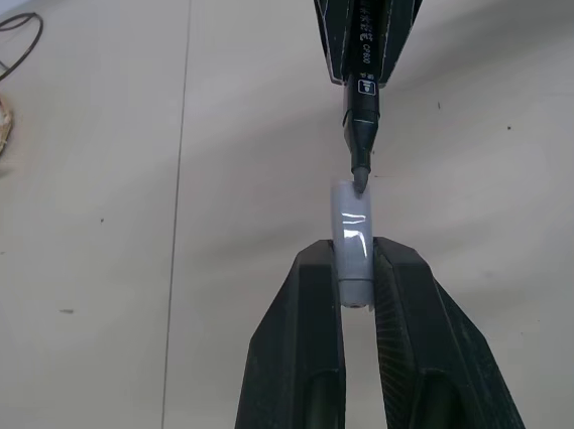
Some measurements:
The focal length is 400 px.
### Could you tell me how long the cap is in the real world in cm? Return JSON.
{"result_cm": 3}

